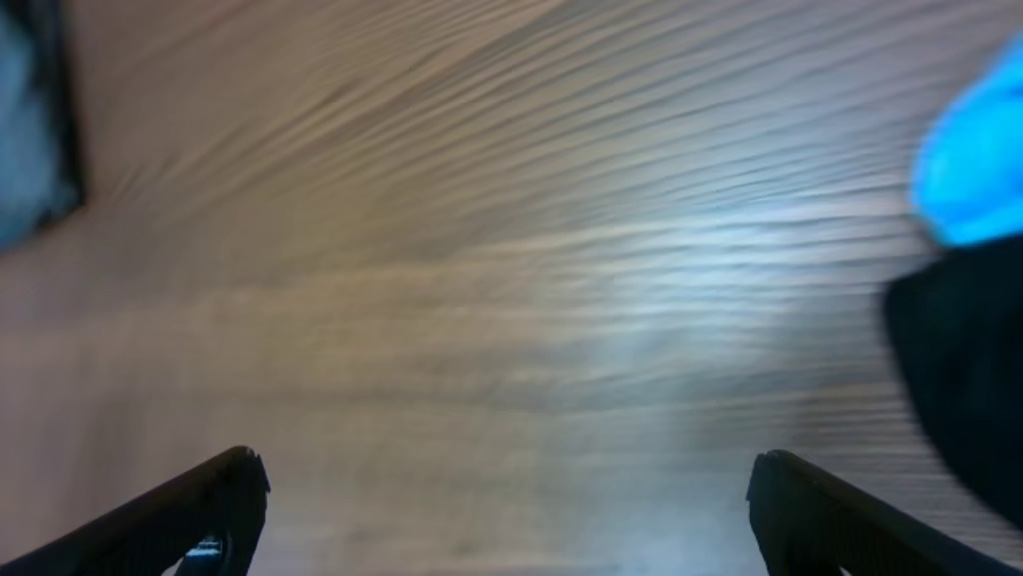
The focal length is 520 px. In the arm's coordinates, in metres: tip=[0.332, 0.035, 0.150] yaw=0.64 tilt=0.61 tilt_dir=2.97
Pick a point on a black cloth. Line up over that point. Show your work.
Black cloth: at (953, 304)
Going straight down, the gripper lands at: (658, 361)
Error right in the image ≈ 0.104 m
Error up in the image ≈ 0.030 m
Image right, in the arm's axes = (cos(yaw), sin(yaw)) = (cos(0.64), sin(0.64)) = (0.802, 0.597)
Image up, in the arm's axes = (-sin(yaw), cos(yaw)) = (-0.597, 0.802)
Move = error right · image right + error up · image up = 0.104 · (0.802, 0.597) + 0.030 · (-0.597, 0.802) = (0.065, 0.086) m
New position = tip + move = (0.332, 0.035) + (0.065, 0.086) = (0.397, 0.121) m
Distance to move = √(0.065² + 0.086²) = 0.108 m
Lined up before moving (within 0.02 m)? 0.108 ≥ 0.02, so no
